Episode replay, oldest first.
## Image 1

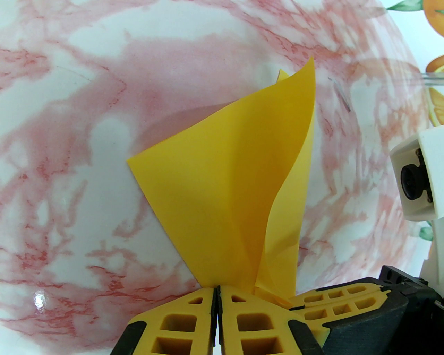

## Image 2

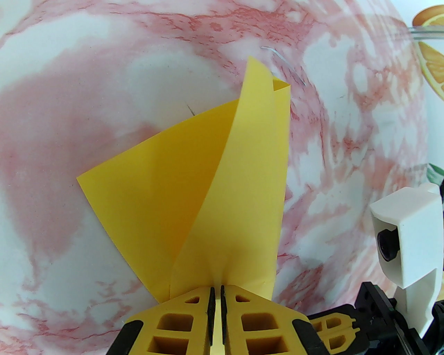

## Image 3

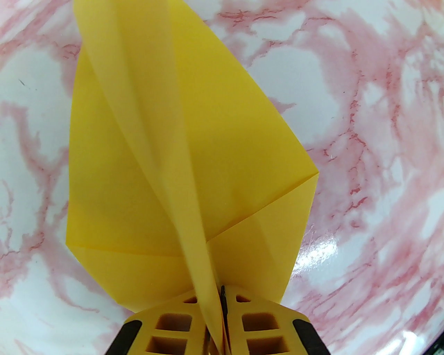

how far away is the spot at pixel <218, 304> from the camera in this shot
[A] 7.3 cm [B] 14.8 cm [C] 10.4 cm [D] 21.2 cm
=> [A] 7.3 cm
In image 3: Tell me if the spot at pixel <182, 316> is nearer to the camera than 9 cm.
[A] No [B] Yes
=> [B] Yes
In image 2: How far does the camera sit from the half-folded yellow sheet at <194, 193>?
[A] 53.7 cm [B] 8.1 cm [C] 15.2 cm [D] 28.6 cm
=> [B] 8.1 cm
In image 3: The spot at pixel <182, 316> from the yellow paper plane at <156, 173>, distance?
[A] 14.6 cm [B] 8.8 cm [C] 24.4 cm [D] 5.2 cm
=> [D] 5.2 cm
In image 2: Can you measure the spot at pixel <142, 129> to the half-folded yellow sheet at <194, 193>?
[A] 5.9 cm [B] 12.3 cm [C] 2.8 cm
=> [C] 2.8 cm
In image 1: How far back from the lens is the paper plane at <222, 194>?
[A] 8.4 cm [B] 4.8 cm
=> [A] 8.4 cm
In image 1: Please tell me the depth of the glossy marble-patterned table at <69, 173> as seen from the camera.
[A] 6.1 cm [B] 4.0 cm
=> [A] 6.1 cm
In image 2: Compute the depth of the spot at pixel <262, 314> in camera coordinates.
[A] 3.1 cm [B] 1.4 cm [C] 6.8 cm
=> [C] 6.8 cm
